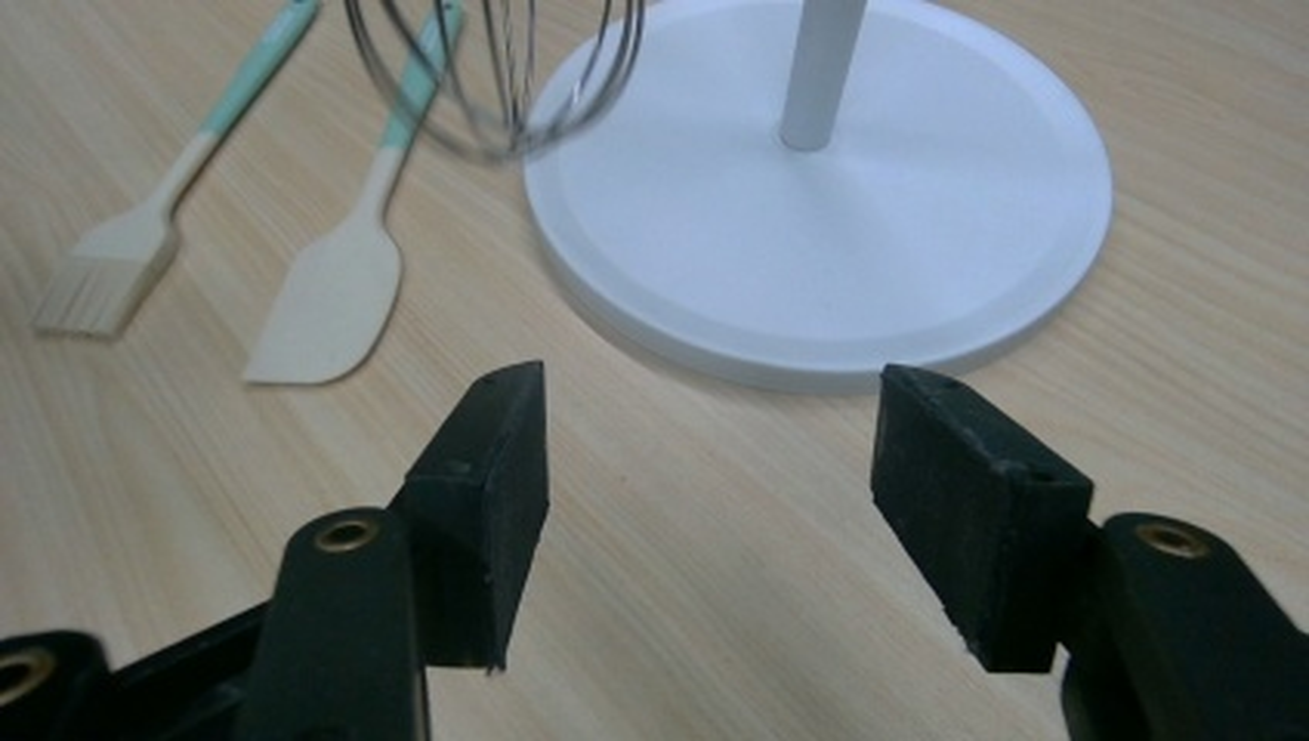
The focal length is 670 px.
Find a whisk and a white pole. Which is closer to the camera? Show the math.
Whisk: pixel (498, 131), depth: about 27.1 cm
White pole: pixel (825, 69), depth: about 21.6 cm
Comparison: 21.6 < 27.1
Answer: white pole
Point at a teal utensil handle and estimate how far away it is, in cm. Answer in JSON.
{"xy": [285, 32], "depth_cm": 30.7}
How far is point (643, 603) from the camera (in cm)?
17.1
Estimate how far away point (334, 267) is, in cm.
23.2
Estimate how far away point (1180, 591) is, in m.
0.059
